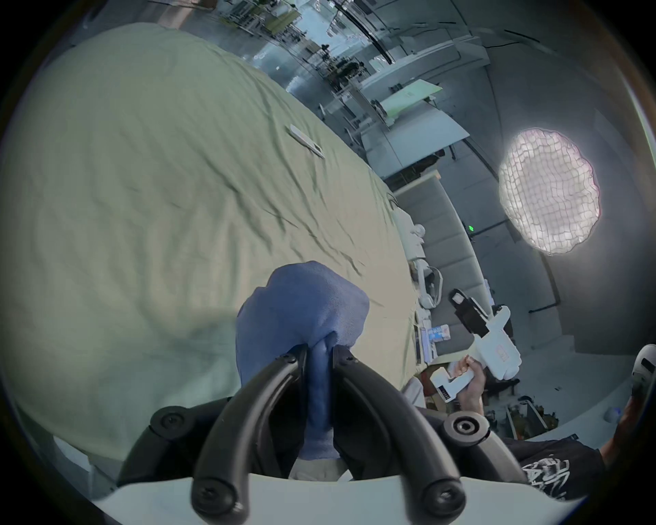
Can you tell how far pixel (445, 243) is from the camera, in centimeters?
101.2 centimeters.

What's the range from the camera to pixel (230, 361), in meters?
0.197 meters.

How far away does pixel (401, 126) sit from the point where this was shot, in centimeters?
300.9 centimeters.

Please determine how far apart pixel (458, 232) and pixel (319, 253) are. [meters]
0.975 meters.

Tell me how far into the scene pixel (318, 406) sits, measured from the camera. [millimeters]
79 millimeters.

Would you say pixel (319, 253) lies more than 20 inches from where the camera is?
No.

